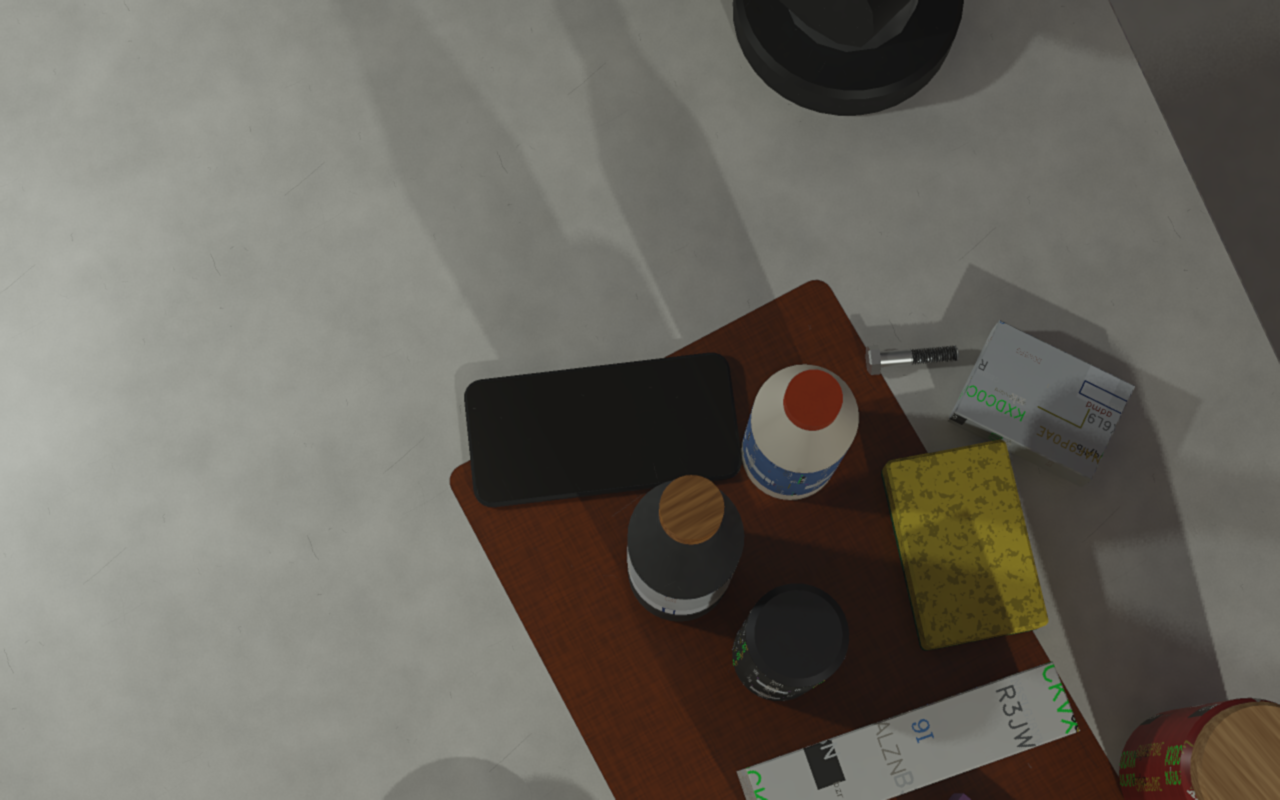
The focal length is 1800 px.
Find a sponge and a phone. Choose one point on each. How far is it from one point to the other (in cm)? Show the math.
Sponge: pixel (963, 545), depth ≈ 103.7 cm
Phone: pixel (601, 429), depth ≈ 107.0 cm
Difference in the image plane ≈ 21.9 cm
Depth difference = 107.0 − 103.7 = 3.3 cm
Straight-line distance = √(difference in the image plane² + depth difference²) = √(21.9² + 3.3²) = 22.1 cm
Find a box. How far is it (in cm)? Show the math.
Pixel: (1041, 403)
Edges: (972, 370), (1110, 437)
Size in pixels = √((1110 − 972)² + (437 − 370)²) = 153 px
True size ≈ 8.9 cm
Depth = focal length × true size / size in pixels = 1800 × 8.9 / 153 = 104.7 cm
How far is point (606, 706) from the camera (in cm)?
104.3
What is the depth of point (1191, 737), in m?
0.917
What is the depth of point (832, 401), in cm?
93.0
